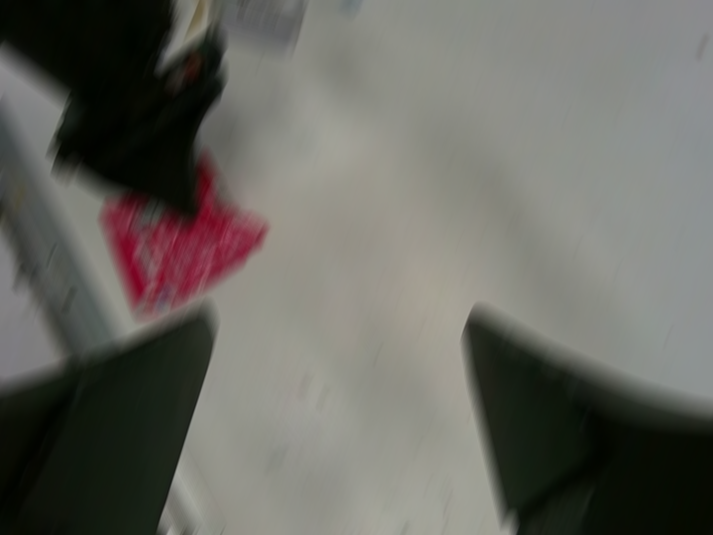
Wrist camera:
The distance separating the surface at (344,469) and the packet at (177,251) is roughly 7.7 in.
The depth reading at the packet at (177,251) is 12.7 in.
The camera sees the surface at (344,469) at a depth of 11.5 in.
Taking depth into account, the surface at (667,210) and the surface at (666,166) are 1.3 in apart.
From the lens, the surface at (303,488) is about 11.5 in away.
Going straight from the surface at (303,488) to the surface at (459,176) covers 9.6 in.
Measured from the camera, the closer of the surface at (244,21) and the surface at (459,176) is the surface at (244,21).
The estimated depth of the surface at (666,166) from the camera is 12.1 in.
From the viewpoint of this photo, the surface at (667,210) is 11.9 in away.
